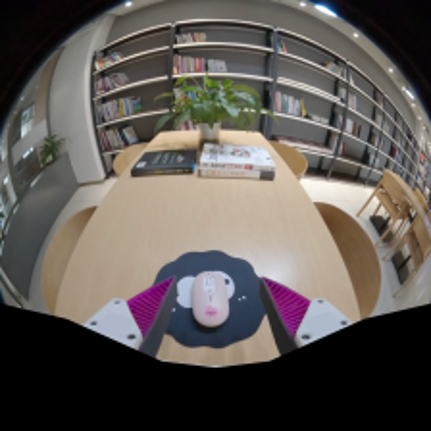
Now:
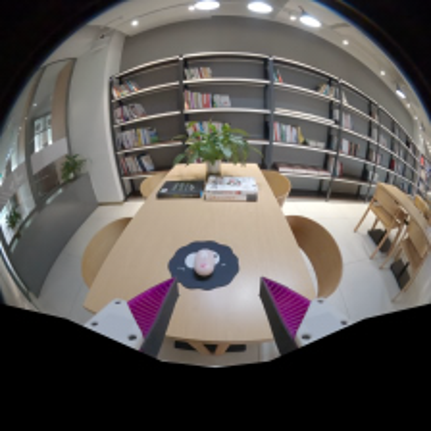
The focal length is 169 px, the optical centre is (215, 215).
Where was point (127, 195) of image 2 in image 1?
[108, 172]
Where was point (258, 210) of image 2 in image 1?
[279, 194]
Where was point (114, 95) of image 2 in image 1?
[96, 67]
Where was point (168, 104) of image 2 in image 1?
[155, 71]
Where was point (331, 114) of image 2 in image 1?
[337, 92]
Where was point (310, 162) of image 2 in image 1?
[312, 138]
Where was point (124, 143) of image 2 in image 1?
[104, 116]
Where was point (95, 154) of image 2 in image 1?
[74, 131]
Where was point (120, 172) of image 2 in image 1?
[100, 147]
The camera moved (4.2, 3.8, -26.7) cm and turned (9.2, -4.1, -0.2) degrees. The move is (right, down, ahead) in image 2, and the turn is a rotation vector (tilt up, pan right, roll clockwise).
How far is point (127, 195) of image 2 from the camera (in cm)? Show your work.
In image 1: (108, 172)
Lens distortion: too large to triangulate
Depth by eye: about 264.0 cm
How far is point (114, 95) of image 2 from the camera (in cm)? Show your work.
In image 1: (96, 67)
Lens distortion: too large to triangulate
Depth by eye: about 161.4 cm
